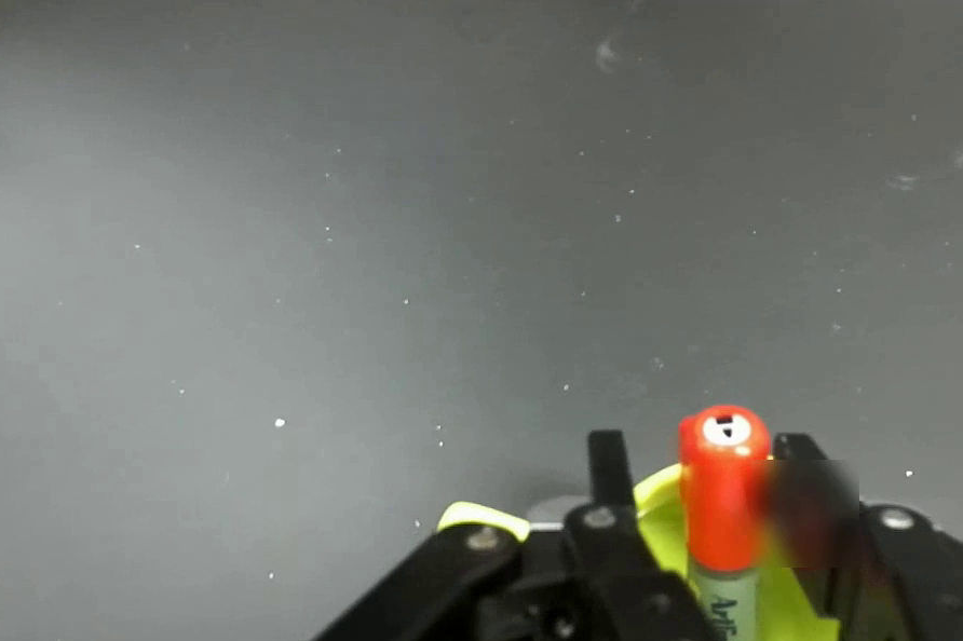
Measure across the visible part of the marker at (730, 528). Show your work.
True size ≈ 1.6 cm
Opposite edges: (687, 528), (761, 528)
Size in pixels = 761 − 687 = 74 px
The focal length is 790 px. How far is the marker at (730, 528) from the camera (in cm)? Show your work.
Distance from the camera = focal length × true size ÷ size in pixels = 790 × 1.6 ÷ 74 = 17.1 cm
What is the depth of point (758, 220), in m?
0.305
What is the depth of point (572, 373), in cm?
28.6
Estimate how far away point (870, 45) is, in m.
0.328
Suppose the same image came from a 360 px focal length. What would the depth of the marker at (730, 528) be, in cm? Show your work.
Distance from the camera = focal length × true size ÷ size in pixels = 360 × 1.6 ÷ 74 = 7.8 cm
